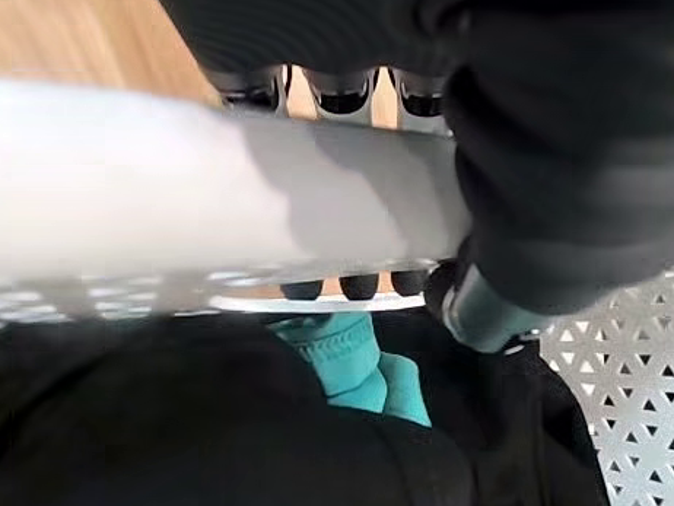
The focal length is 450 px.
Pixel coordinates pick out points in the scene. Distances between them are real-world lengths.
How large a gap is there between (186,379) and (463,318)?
0.200ft

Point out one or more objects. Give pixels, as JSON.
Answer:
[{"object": "basket", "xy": [137, 199]}]

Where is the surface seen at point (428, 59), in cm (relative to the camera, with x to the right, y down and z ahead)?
(1.4, -3.0, 7.0)

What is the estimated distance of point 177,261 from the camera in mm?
78

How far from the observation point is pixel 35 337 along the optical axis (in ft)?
0.344

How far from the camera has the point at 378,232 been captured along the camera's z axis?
8.8 cm

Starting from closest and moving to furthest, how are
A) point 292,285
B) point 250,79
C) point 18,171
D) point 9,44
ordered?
1. point 18,171
2. point 250,79
3. point 292,285
4. point 9,44

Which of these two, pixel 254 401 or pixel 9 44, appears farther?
pixel 9 44

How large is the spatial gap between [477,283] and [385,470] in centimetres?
4.7

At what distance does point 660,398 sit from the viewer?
18.2 centimetres

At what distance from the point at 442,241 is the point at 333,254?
0.023m

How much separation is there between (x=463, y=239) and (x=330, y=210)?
0.030 metres

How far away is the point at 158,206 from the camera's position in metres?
0.075

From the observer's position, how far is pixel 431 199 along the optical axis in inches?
3.54

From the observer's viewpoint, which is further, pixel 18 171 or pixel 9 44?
pixel 9 44

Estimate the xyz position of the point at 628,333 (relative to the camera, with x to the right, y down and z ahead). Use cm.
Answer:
(13.2, 3.7, 19.2)

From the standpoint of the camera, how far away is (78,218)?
0.072 metres

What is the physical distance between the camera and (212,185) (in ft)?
0.250
